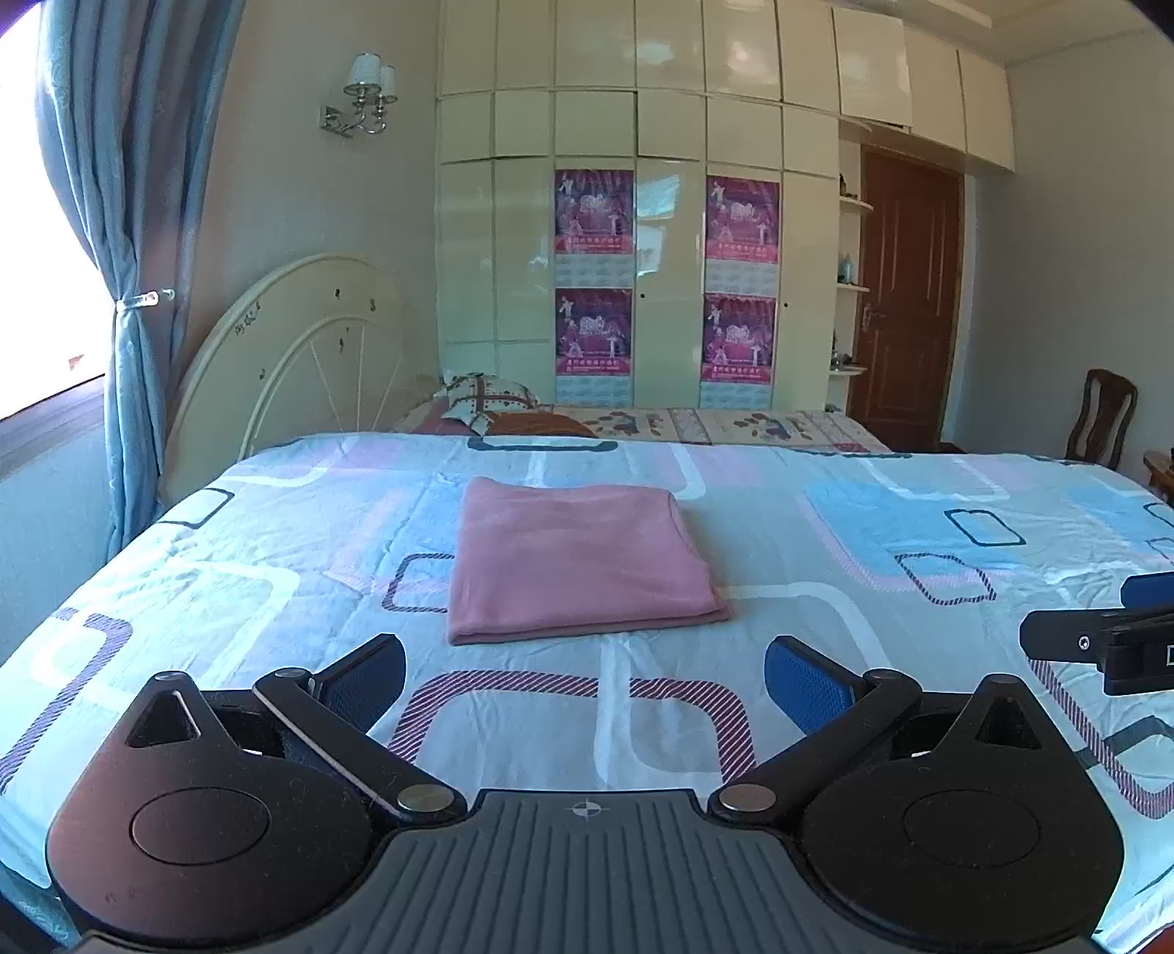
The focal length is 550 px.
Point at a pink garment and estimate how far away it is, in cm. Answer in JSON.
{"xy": [577, 561], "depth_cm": 53.5}
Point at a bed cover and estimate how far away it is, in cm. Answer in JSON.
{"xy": [910, 564], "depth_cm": 56.3}
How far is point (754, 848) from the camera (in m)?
0.052
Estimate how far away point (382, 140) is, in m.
1.673
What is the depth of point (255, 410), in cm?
109.0
